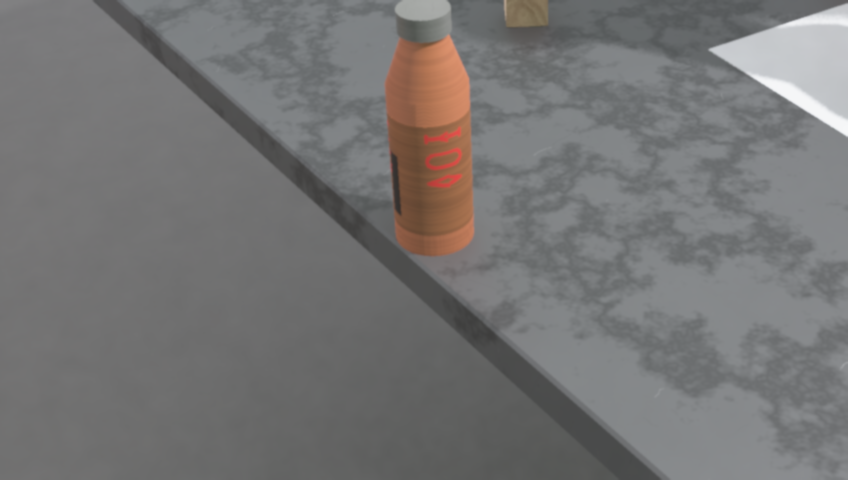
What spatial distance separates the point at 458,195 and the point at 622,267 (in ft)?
0.339

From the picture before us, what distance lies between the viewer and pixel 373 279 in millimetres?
1863

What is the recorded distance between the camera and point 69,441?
1627 mm

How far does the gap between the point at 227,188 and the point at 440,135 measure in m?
1.391

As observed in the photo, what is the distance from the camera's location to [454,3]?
1.036 meters

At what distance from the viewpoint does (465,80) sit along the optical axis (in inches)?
28.25

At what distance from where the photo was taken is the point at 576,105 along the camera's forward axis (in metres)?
0.899

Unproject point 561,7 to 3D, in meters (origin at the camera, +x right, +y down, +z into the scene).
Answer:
(0.108, -0.183, 1.021)

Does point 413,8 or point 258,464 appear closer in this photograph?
point 413,8

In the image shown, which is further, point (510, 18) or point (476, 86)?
point (510, 18)

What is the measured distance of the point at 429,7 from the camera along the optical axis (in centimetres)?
69.8

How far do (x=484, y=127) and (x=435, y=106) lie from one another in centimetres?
17.8

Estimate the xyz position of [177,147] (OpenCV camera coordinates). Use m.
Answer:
(-0.413, -0.155, 2.179)

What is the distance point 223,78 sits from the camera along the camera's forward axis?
955mm

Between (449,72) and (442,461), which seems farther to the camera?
(442,461)

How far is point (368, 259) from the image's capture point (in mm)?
1902

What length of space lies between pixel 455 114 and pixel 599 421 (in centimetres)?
18.7

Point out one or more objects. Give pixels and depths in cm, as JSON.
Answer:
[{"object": "bottle", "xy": [429, 132], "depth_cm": 71.7}]
